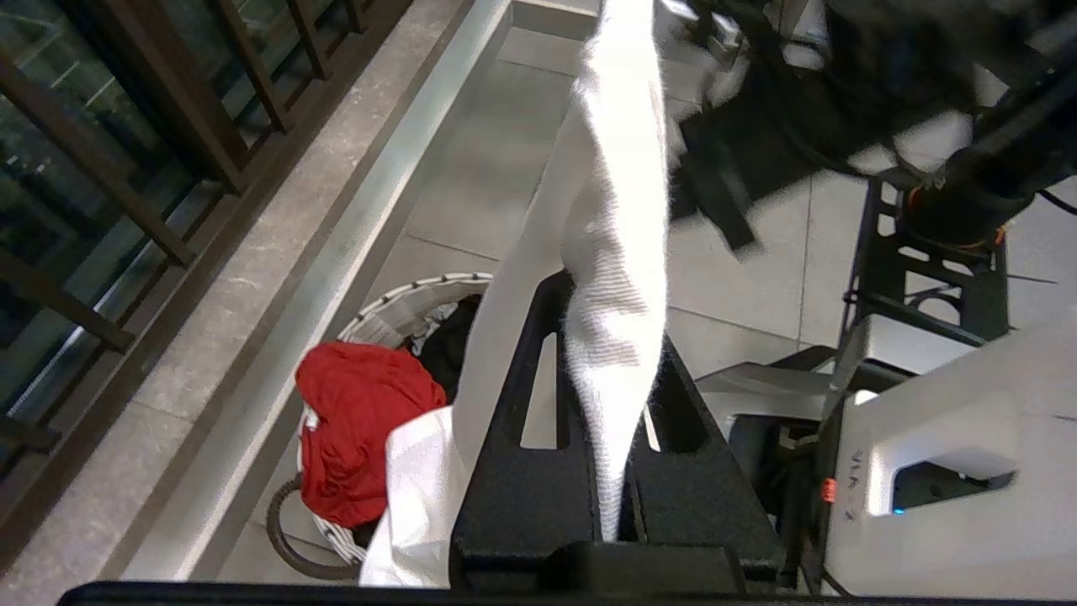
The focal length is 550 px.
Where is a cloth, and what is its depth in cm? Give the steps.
Location: (368, 388)
Edges: (304, 502), (392, 349)
Apparent size = √((392 - 304)² + (502 - 349)²) = 177 px
Physical size ≈ 19.4 cm
Depth = focal length · physical size / apparent size = 550 · 19.4 / 177 = 60.3 cm
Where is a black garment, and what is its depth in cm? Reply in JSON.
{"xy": [443, 348], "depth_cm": 68.5}
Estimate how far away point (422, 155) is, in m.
1.138
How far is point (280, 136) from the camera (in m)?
0.849
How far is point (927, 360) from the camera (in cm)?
52.8
